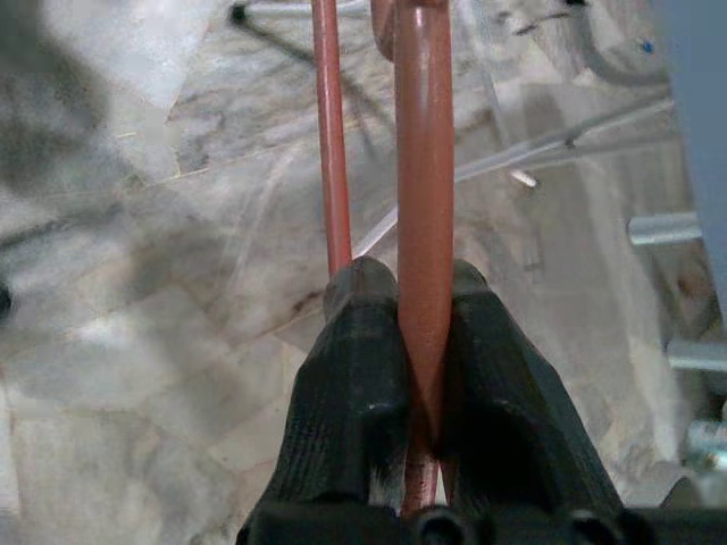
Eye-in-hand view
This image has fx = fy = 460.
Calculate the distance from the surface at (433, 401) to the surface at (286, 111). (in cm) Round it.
That's roughly 90 centimetres.

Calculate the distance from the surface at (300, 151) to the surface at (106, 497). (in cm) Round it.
That's roughly 68 centimetres.

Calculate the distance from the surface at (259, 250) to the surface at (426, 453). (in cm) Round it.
That's roughly 82 centimetres.

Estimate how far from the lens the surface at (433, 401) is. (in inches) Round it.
Roughly 3 inches from the viewpoint.

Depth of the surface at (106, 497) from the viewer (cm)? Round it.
Depth: 74 centimetres.

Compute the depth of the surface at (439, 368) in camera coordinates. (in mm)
Roughly 68 millimetres.

